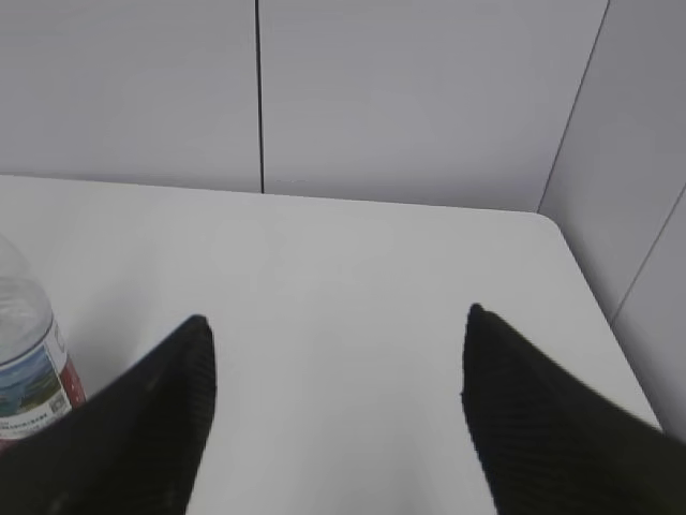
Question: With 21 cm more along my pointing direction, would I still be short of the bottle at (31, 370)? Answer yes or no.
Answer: No

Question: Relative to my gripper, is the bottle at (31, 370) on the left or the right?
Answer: left

